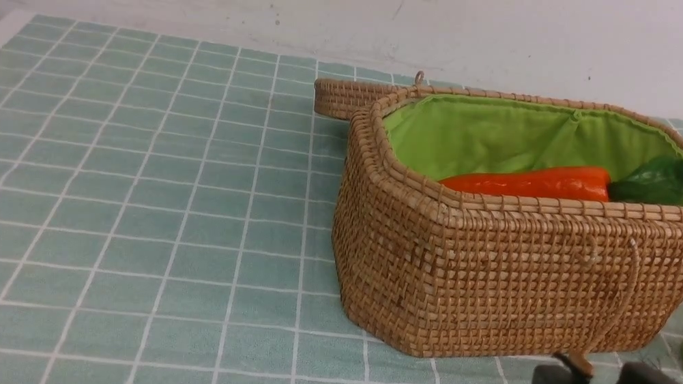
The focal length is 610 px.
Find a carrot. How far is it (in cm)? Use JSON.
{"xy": [565, 183], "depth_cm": 45.5}
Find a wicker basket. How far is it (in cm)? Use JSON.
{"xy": [483, 275], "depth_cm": 38.2}
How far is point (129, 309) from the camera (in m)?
0.415
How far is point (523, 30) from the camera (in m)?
0.771
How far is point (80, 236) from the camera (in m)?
0.462
